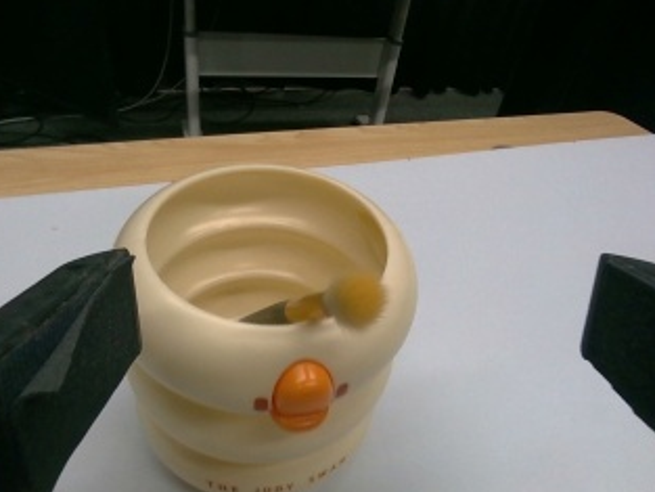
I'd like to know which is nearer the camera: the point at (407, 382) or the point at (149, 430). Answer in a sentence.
The point at (149, 430) is the nearer one.
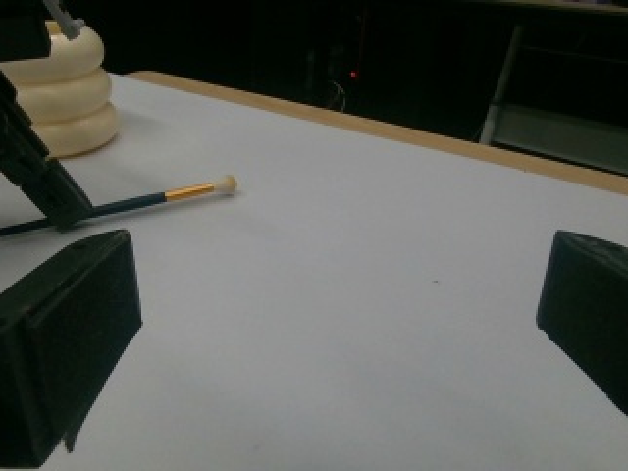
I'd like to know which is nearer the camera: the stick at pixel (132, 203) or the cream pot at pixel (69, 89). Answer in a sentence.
The stick is the nearer one.
